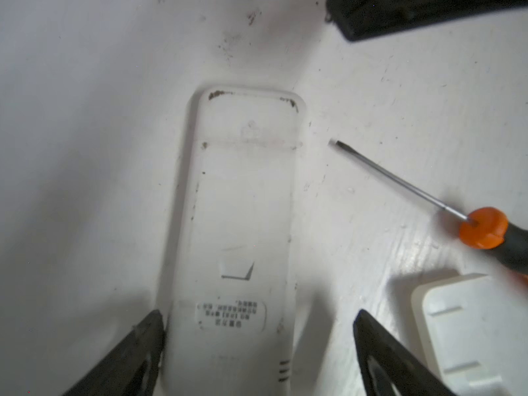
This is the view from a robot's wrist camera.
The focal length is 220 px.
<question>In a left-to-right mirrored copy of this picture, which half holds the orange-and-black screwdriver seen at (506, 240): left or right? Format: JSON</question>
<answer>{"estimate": "left"}</answer>
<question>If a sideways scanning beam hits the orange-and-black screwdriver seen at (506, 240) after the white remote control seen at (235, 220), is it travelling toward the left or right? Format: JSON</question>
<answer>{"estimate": "right"}</answer>
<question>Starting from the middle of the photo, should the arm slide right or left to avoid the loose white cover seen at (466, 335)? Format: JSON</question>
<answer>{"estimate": "left"}</answer>
